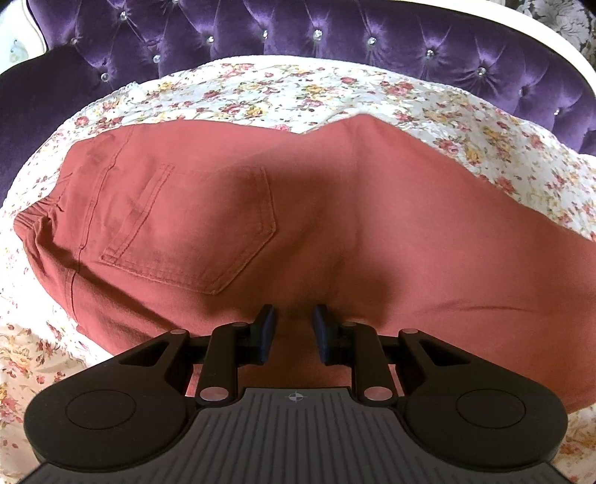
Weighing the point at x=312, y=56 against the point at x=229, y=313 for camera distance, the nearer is the point at x=229, y=313.
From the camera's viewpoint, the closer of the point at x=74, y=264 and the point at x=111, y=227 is the point at x=74, y=264.
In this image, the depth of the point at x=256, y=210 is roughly 0.189 m.
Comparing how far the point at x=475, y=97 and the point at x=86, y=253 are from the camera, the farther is the point at x=475, y=97.
